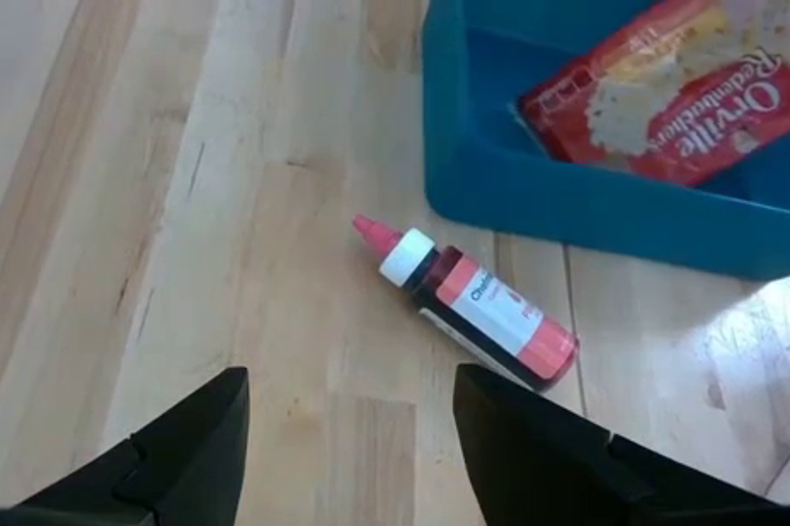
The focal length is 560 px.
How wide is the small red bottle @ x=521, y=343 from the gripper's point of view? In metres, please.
0.03 m
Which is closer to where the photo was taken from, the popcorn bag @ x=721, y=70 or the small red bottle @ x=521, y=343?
The small red bottle
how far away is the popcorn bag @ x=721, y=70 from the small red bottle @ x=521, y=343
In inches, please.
8 in
